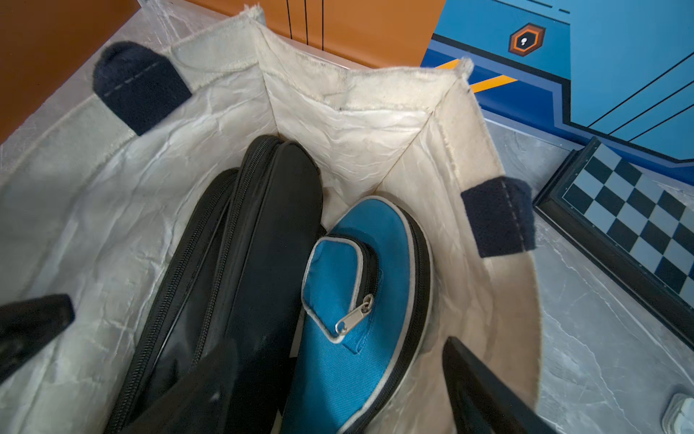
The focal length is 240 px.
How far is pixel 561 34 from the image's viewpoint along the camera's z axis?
1.179 ft

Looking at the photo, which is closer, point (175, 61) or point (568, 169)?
point (175, 61)

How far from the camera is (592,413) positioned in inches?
12.22

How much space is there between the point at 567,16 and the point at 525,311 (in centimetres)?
44.0

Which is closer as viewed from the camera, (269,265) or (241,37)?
(241,37)

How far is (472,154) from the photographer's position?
5.58 inches

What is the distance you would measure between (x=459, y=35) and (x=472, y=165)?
0.387 meters

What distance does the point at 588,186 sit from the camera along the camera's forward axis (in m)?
0.378

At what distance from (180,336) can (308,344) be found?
11.7 centimetres

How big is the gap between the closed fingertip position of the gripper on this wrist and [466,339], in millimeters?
96

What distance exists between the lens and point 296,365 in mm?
269

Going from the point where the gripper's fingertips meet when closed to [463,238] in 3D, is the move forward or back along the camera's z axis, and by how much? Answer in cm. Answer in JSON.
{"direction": "forward", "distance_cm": 6.6}

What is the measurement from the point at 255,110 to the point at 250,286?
0.438 feet

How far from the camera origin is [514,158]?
0.434 metres

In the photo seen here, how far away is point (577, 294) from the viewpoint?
1.175ft

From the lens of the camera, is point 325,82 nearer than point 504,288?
No

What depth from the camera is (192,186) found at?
0.202 meters

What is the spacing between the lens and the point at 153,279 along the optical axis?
0.619 feet

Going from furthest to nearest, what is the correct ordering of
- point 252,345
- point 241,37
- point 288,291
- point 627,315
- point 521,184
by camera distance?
point 627,315 → point 288,291 → point 252,345 → point 241,37 → point 521,184

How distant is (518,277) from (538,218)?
362 millimetres

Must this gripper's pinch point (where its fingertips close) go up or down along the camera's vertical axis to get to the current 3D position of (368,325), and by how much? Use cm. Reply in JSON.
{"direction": "down", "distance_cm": 3.4}

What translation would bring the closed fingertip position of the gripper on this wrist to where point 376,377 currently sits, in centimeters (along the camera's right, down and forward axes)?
(2.7, 6.4, 8.7)

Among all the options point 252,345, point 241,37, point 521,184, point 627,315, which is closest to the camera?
point 521,184

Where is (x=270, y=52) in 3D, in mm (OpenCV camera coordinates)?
(-45, -97, 159)

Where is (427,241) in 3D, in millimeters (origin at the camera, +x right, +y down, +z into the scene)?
(72, 22, 197)

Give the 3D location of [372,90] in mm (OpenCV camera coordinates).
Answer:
(22, -74, 159)

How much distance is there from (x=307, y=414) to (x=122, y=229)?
21.1 centimetres
